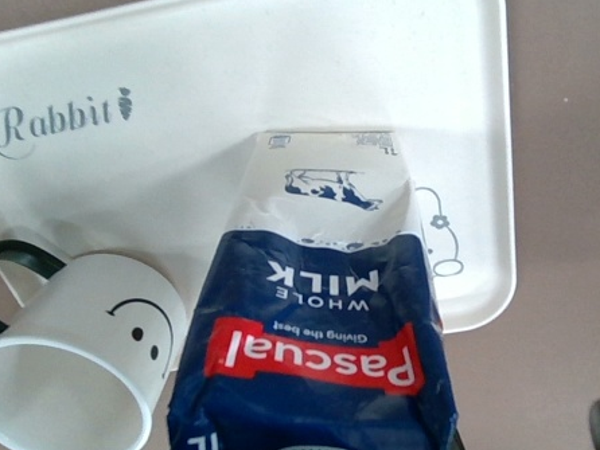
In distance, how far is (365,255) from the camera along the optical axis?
15.9cm

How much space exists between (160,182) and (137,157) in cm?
1.8

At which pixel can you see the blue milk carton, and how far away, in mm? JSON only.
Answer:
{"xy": [319, 352], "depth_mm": 120}

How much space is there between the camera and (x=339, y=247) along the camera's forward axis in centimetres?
16.2

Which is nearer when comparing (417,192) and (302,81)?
(302,81)

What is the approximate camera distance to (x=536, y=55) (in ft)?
0.825

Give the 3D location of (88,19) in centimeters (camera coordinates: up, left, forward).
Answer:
(9.9, 10.1, 26.5)

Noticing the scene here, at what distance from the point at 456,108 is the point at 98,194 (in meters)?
0.206

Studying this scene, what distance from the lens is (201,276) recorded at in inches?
13.09

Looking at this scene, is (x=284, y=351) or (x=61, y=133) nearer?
(x=284, y=351)

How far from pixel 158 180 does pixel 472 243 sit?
186 millimetres

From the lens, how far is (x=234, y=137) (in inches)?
11.30

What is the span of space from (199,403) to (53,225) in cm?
25.1

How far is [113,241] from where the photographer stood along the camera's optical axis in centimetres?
32.7

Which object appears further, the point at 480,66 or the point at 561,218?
the point at 561,218

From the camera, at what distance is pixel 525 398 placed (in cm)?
36.4

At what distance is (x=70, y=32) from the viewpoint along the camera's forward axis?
0.886 ft

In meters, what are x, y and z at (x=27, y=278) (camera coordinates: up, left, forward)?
(-0.034, 0.166, 0.336)
